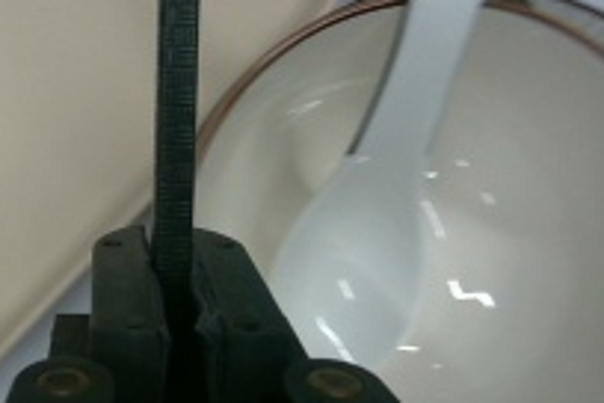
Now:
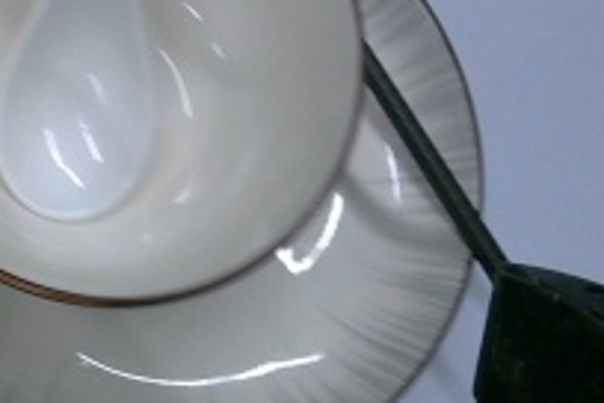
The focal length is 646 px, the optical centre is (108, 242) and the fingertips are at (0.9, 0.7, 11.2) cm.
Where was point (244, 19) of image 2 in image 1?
[528, 176]
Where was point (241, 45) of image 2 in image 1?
[520, 197]
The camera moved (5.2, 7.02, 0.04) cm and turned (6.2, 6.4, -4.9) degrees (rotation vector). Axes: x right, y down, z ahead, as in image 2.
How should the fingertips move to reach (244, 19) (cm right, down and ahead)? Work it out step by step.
Same point in image 1: (528, 176)
Lens distortion: small
With the camera's turn undone = (528, 176) rotated by (-6.2, -6.4, 4.9) degrees = (432, 279)
Shift in y = 279 - 19 = 260 px
Pixels from centre = 279 - 242 = 37 px
Depth = (focal length * move down - pixels from centre * move ahead) / shift = (646 * 7.02 - 37 * 0.04) / 260 = (4534.92 - 1.48) / 260 = 4533.44 / 260 = 17.4 cm
Right of the camera = (x - centre x) * depth / focal length = (244 - 108) * 17.4 / 646 = 3.7 cm
Down from the camera = (y - centre y) * depth / focal length = (19 - 242) * 17.4 / 646 = -6.0 cm
From the fingertips = (right, down, depth) - fingertips = (3.7, -6.0, 17.4) - (0.9, 0.7, 11.2) = (2.8, -6.7, 6.2) cm
Between the fingers? no
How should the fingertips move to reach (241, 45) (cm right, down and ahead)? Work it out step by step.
Same point in image 1: (520, 197)
Lens distortion: small
With the camera's turn undone = (520, 197) rotated by (-6.2, -6.4, 4.9) degrees = (425, 298)
Shift in y = 298 - 45 = 253 px
Pixels from centre = 298 - 242 = 56 px
Depth = (focal length * move down - pixels from centre * move ahead) / shift = (646 * 7.02 - 56 * 0.04) / 253 = (4534.92 - 2.24) / 253 = 4532.68 / 253 = 17.9 cm
Right of the camera = (x - centre x) * depth / focal length = (241 - 108) * 17.9 / 646 = 3.7 cm
Down from the camera = (y - centre y) * depth / focal length = (45 - 242) * 17.9 / 646 = -5.5 cm
From the fingertips = (right, down, depth) - fingertips = (3.7, -5.5, 17.9) - (0.9, 0.7, 11.2) = (2.8, -6.2, 6.7) cm
Between the fingers? no
